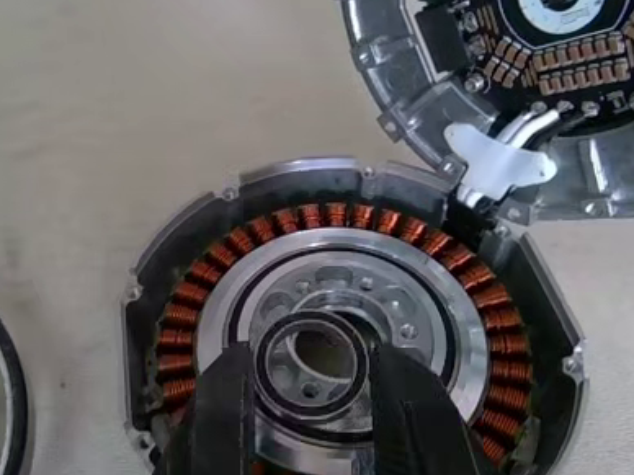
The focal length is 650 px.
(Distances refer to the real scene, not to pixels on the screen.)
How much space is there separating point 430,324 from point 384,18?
2.60 inches

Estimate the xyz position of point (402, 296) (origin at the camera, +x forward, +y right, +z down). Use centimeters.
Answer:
(14.0, 1.8, 1.3)

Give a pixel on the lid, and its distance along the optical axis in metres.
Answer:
(574, 25), 0.124 metres

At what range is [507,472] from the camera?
0.120m

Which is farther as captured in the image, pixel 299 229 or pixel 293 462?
pixel 299 229

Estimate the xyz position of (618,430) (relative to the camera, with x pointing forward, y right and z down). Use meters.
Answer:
(0.149, 0.067, 0.043)

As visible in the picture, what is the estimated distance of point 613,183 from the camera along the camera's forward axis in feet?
0.428

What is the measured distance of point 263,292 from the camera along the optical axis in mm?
139

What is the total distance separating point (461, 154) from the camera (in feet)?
0.475

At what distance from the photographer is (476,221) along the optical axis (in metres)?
0.151

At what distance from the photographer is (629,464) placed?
144mm

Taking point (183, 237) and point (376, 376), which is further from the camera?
point (183, 237)

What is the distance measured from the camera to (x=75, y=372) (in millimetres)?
149

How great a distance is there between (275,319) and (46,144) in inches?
4.31

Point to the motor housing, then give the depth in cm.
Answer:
(355,368), 12.8 cm

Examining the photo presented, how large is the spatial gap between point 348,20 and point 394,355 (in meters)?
0.083

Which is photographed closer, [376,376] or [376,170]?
[376,376]

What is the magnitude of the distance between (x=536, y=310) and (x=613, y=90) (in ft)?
0.148

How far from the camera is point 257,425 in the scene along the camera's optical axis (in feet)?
0.391
